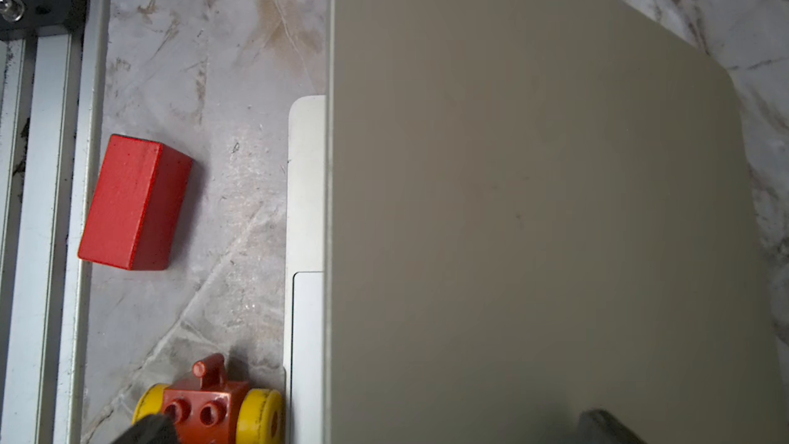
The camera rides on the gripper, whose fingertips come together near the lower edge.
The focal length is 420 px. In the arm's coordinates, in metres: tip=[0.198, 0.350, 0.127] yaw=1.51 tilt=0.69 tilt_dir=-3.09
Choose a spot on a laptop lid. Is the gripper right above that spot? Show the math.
Laptop lid: pixel (533, 212)
Going straight down, the gripper lands at: (380, 433)
Error right in the image ≈ 0.037 m
Error up in the image ≈ 0.047 m
Image right, in the arm's axes = (cos(yaw), sin(yaw)) = (cos(1.51), sin(1.51)) = (0.061, 0.998)
Image up, in the arm's axes = (-sin(yaw), cos(yaw)) = (-0.998, 0.061)
Move = error right · image right + error up · image up = 0.037 · (0.061, 0.998) + 0.047 · (-0.998, 0.061) = (-0.045, 0.040) m
Goal = tip + move = (0.198, 0.350) + (-0.045, 0.040) = (0.153, 0.390) m
Distance to move = √((-0.045)² + 0.040²) = 0.060 m
Lined up (within 0.02 m)? 0.060 ≥ 0.02, so no
